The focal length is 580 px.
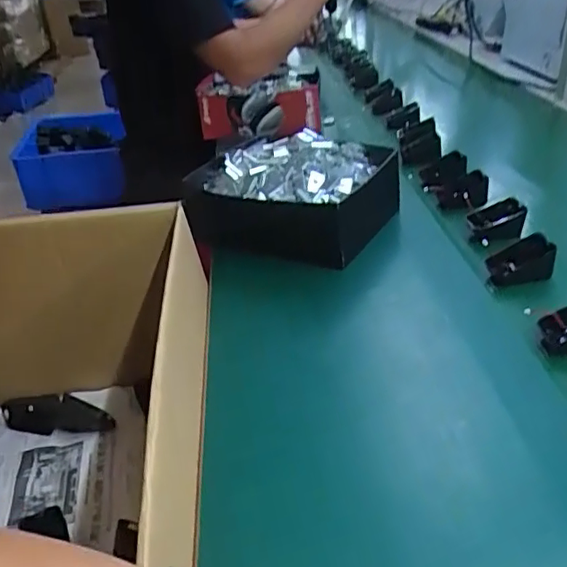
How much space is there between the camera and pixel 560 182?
59.04 inches

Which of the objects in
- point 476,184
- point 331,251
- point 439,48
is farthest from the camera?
point 439,48

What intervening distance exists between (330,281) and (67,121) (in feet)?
5.669

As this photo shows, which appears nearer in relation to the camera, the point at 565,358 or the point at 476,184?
the point at 565,358

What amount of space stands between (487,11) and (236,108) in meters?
0.918

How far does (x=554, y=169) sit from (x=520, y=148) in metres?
0.182

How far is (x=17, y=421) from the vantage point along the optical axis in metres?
0.738

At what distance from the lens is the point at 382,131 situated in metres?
1.175

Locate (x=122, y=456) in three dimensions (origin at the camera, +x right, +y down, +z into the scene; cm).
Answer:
(-19.5, 21.0, 70.2)

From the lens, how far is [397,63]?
272.5 centimetres

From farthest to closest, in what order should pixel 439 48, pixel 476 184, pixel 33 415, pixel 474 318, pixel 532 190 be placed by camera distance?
1. pixel 439 48
2. pixel 532 190
3. pixel 476 184
4. pixel 33 415
5. pixel 474 318

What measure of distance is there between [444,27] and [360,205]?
176.8 centimetres

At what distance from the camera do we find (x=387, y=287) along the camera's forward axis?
2.114 feet

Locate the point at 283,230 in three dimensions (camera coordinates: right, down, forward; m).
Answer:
(0.000, -0.064, 0.693)

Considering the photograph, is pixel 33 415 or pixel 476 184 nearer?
pixel 33 415

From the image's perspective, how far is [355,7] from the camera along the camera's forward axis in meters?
2.557

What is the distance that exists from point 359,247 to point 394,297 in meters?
0.100

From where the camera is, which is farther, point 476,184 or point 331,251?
point 476,184

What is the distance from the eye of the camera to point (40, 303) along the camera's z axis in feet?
2.280

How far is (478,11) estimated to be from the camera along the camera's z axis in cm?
163.1

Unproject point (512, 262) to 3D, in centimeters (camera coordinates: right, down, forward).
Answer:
(25.9, -2.4, 65.7)

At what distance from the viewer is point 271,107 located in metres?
1.108

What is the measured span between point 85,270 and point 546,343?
49.5cm
